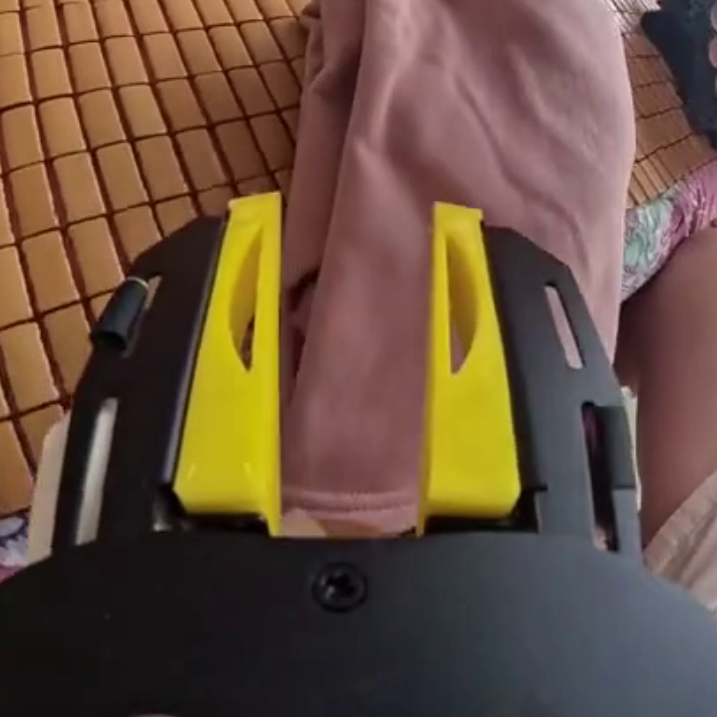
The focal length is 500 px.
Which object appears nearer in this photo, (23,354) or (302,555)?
(302,555)

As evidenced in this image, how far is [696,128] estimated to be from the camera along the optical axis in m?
0.467

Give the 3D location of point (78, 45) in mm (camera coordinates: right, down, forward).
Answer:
(-164, -164, 216)

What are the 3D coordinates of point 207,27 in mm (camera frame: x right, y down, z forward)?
(-98, -200, 254)

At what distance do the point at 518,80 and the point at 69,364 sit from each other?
25.3cm

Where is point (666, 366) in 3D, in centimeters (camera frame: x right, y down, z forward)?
(26.1, 2.2, 38.8)

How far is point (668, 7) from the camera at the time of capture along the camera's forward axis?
1.501ft

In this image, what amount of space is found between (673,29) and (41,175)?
69.9cm

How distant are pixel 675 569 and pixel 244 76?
1.355ft

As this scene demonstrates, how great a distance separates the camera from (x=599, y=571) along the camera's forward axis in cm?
5.7

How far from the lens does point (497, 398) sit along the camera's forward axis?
8.0 centimetres

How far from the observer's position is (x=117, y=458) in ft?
0.233

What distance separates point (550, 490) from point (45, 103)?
0.900ft

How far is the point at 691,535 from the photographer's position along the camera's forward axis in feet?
0.946

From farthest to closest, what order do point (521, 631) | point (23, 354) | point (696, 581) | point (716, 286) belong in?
1. point (716, 286)
2. point (696, 581)
3. point (23, 354)
4. point (521, 631)

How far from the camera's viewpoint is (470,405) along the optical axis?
7.9 centimetres

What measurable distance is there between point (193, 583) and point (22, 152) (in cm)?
23.5

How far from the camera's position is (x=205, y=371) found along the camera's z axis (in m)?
0.081

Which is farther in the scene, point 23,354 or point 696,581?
point 696,581

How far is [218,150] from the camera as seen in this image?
24.4 cm

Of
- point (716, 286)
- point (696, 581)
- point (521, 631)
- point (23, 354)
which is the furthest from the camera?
point (716, 286)
